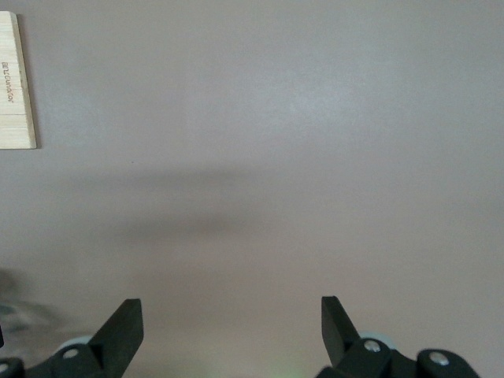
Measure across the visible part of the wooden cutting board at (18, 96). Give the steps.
True size ≈ 22.4 cm
Edge pixels: (18, 24), (18, 148)
Size in the image = 148 - 24 = 124 px
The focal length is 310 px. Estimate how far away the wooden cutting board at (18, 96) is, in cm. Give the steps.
Distance from the camera = focal length * true size / size in the image = 310 * 22.4 / 124 = 56.0 cm
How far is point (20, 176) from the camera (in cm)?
60.6
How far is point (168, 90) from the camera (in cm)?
57.0
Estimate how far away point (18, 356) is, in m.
0.684
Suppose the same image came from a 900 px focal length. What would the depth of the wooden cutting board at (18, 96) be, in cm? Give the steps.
Distance from the camera = focal length * true size / size in the image = 900 * 22.4 / 124 = 162.6 cm
